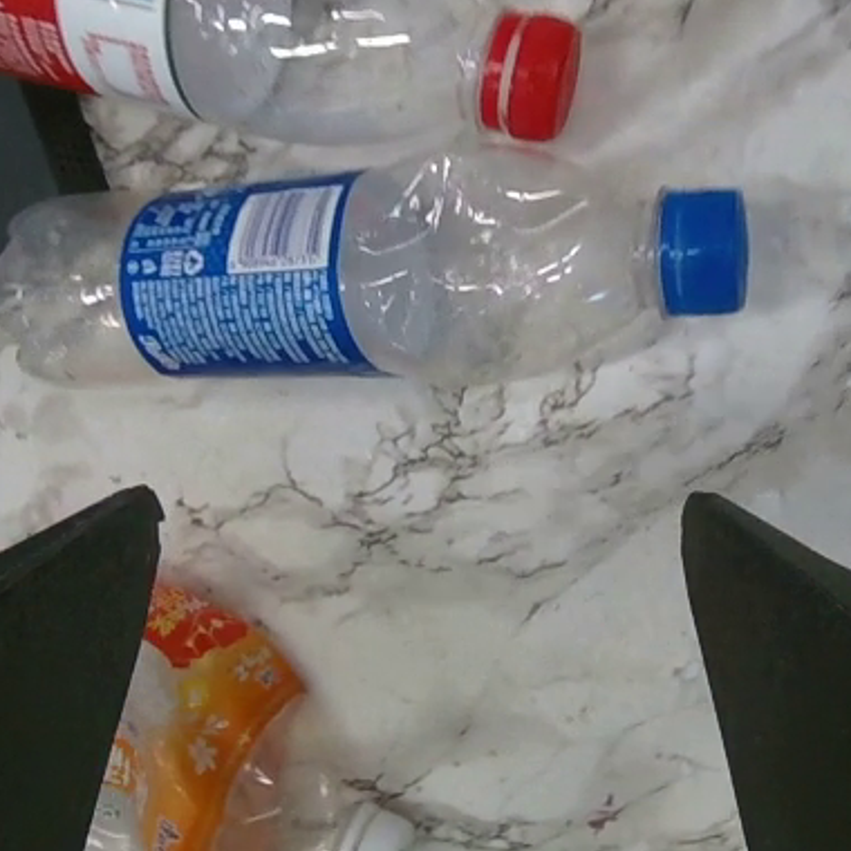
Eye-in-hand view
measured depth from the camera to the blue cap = 197 millimetres
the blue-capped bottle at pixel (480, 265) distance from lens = 215 millimetres
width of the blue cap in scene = 20 millimetres
